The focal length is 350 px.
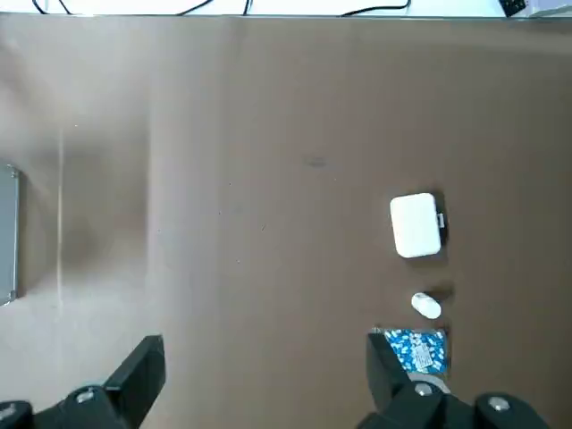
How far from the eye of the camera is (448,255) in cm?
63.7

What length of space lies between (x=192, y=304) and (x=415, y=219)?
42.9 centimetres

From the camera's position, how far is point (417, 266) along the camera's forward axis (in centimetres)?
63.8

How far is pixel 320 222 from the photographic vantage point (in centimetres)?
63.4

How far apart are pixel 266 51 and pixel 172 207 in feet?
1.089

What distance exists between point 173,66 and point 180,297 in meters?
0.421

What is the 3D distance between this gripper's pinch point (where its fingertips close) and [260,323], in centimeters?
50.6

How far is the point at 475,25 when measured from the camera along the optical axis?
0.625 m

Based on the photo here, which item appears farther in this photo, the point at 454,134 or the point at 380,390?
the point at 454,134

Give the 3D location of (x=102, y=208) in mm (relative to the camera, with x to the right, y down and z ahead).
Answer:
(-338, -13, 630)

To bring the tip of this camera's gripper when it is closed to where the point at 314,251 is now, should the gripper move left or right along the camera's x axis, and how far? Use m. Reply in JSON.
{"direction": "right", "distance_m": 0.058}

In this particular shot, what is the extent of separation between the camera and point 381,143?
63.0 centimetres

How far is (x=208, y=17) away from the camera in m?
0.621

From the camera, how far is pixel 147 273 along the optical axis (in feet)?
2.082

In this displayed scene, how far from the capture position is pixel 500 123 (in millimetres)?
630

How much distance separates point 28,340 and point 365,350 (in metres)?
0.626

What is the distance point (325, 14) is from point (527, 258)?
584 millimetres

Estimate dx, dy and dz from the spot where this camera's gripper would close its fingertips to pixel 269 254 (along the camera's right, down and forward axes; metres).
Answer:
(-0.024, 0.015, 0.479)

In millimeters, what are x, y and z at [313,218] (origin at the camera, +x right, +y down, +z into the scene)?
(48, 5, 633)

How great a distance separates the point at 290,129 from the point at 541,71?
47.0cm

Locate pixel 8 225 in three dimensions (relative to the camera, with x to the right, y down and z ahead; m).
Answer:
(-0.491, 0.017, 0.604)

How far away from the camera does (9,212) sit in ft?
1.985

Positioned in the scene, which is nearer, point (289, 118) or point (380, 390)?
point (380, 390)

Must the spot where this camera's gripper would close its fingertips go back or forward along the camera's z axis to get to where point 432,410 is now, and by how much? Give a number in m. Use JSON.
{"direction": "back", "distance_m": 0.068}
